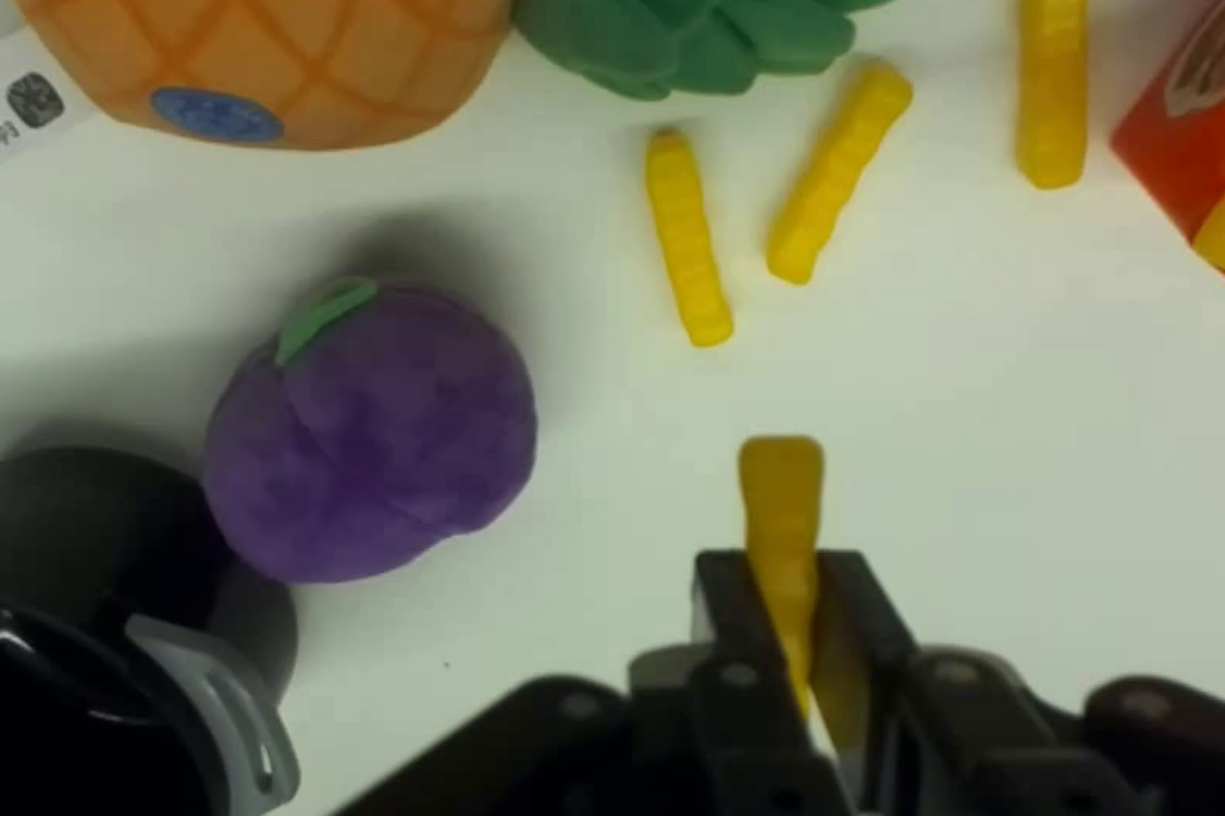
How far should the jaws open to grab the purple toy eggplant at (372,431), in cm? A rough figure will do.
Just about 8 cm.
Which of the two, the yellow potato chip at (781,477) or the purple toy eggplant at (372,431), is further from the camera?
The purple toy eggplant is deeper.
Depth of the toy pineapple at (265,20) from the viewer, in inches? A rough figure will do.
Approximately 8 in.
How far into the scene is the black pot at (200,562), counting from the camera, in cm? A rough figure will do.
I'd estimate 30 cm.
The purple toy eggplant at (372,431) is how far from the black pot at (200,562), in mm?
Best guess: 77 mm.
